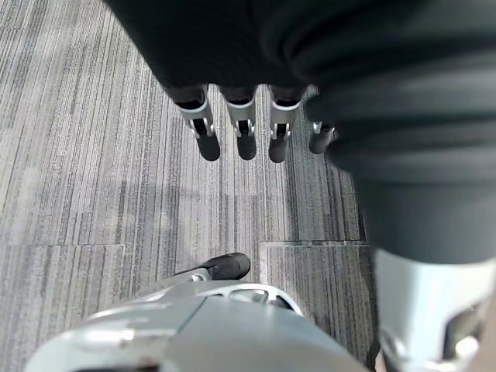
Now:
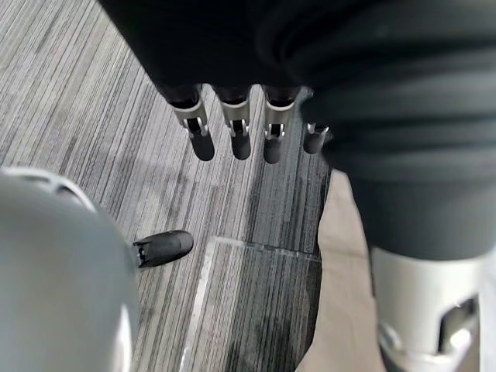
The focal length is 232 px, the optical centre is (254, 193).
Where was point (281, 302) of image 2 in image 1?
[340, 292]
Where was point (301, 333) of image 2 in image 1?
[367, 318]
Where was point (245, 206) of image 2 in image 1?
[285, 208]
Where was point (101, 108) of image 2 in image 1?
[139, 148]
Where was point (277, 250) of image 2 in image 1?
[324, 243]
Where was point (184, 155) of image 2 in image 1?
[220, 173]
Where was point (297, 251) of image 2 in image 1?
[344, 240]
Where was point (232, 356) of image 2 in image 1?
hidden
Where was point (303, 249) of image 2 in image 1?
[349, 238]
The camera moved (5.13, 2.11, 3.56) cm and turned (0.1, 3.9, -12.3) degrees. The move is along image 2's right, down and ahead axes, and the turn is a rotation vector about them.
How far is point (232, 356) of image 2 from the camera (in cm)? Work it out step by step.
Same point in image 1: hidden, so can't triangulate
Estimated depth ≈ 48.5 cm
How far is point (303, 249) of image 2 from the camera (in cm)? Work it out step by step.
Same point in image 1: (349, 238)
Lens distortion: small
Without the rotation = (349, 238) rotated by (-0.1, -3.9, 12.3) degrees = (320, 254)
Parallax in x = 320 - 303 = 17 px
Pixels from centre = 320 - 254 = 66 px
Depth = (focal length * move right - pixels from centre * move ahead) / parallax = (232 * 5.13 - 66 * 3.56) / 17 = (1190.16 - 234.96) / 17 = 955.2 / 17 = 56.2 cm
